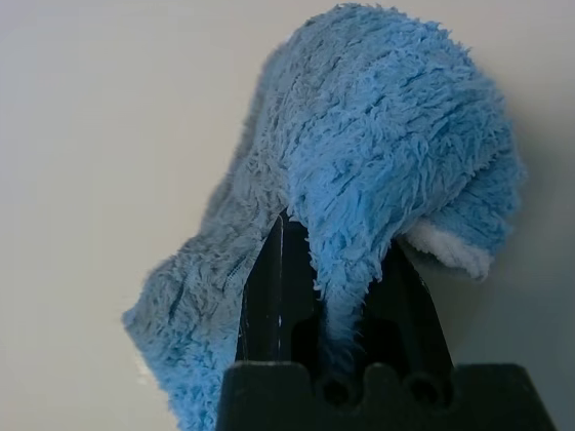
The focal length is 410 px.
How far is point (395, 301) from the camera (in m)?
0.082
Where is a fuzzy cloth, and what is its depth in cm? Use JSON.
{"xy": [382, 167], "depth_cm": 8.6}
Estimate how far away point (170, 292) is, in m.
0.124
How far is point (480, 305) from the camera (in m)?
0.141
